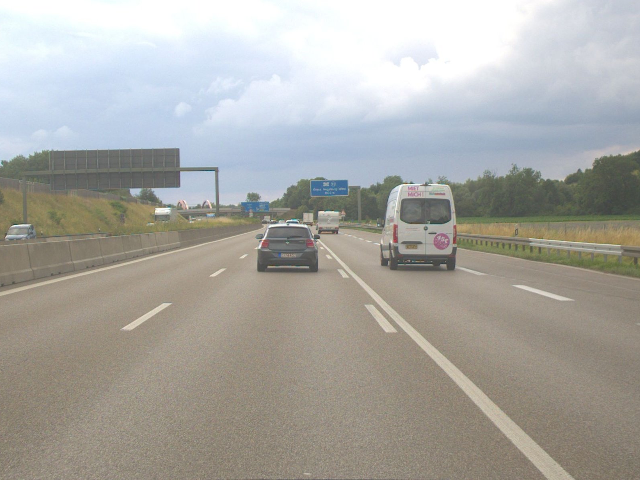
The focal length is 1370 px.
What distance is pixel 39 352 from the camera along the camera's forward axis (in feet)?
52.7

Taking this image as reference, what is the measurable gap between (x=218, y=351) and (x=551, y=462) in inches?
307

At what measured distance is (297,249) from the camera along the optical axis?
124ft

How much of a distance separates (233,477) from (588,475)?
221 cm

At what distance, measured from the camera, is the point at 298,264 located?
124ft

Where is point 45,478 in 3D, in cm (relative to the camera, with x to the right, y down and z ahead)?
(-168, 145, 839)

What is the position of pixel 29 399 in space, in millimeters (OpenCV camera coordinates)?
(-2516, 1376, 11864)

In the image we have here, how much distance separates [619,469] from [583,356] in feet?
24.9

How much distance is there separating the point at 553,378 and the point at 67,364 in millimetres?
5153

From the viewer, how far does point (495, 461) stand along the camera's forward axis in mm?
9088

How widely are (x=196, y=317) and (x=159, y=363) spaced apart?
7.22 metres

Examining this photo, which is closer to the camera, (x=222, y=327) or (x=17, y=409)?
(x=17, y=409)

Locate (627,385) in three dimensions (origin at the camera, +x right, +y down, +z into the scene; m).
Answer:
(3.02, 1.43, 13.53)

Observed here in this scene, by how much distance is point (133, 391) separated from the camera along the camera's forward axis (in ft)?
41.0

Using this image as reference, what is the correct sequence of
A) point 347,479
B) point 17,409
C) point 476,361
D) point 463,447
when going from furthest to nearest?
point 476,361 → point 17,409 → point 463,447 → point 347,479

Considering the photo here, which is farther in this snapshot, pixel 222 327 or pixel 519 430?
pixel 222 327

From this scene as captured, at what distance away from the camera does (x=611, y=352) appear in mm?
16944

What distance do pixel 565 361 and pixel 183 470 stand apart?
26.1 feet

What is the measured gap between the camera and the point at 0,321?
20.9m

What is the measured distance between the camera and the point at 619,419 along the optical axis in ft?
36.5

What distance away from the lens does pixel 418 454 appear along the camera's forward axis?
30.3ft

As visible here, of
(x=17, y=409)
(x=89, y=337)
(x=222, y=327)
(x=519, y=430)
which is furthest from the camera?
(x=222, y=327)

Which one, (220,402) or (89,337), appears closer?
(220,402)
